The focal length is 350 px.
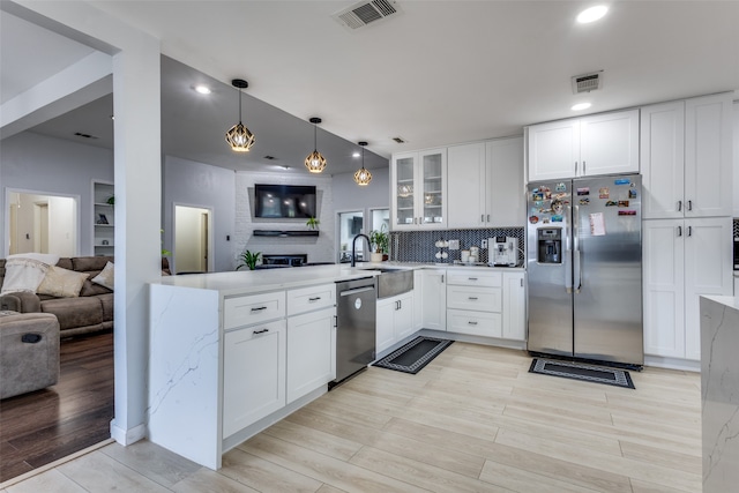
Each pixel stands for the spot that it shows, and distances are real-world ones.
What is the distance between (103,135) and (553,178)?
6.36 metres

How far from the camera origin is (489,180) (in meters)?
4.28

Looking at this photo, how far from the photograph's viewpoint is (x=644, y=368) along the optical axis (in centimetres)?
326

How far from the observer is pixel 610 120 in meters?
3.39

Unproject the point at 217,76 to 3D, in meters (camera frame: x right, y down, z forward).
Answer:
(-1.20, -1.34, 2.75)

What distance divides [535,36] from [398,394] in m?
2.66

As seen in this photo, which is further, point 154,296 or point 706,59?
point 706,59

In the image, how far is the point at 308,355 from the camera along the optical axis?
2430 millimetres

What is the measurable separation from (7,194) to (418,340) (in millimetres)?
6196

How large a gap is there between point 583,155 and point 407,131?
73.0 inches

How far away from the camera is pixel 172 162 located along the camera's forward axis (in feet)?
21.8

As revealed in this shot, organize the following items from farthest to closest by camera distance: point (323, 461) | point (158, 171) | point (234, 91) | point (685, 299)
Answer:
point (234, 91)
point (685, 299)
point (158, 171)
point (323, 461)

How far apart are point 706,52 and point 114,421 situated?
454 cm

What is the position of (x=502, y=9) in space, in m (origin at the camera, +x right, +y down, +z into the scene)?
(0.76, -1.34, 1.98)

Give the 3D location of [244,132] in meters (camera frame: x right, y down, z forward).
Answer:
(-1.05, -0.96, 2.92)

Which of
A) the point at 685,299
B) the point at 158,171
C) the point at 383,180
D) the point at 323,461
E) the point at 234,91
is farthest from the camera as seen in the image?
the point at 383,180

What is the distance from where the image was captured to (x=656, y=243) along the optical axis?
10.6 feet

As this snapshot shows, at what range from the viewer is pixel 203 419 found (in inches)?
71.8

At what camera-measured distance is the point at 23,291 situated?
3922 mm

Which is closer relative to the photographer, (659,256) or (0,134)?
(659,256)

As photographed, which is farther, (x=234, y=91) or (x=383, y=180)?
(x=383, y=180)

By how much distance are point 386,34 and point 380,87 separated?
76 cm

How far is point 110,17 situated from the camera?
79.5 inches
